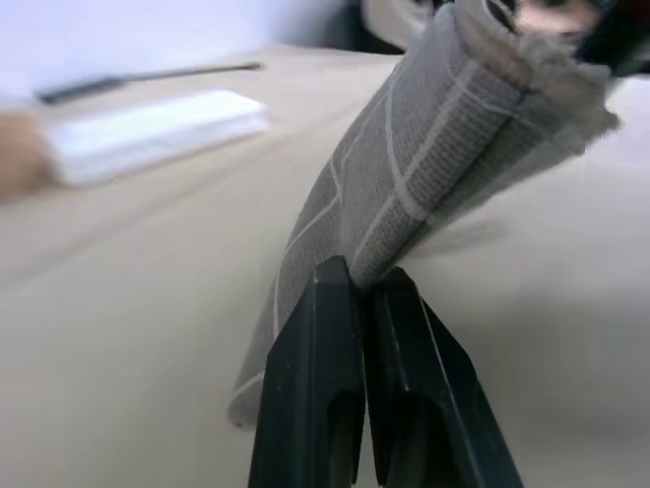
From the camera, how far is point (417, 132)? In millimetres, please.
64
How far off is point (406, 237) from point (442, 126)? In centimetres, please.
1.9
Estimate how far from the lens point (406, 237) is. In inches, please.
2.7
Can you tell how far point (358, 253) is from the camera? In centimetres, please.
7.5
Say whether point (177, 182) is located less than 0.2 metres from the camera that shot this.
no
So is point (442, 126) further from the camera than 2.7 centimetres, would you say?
yes
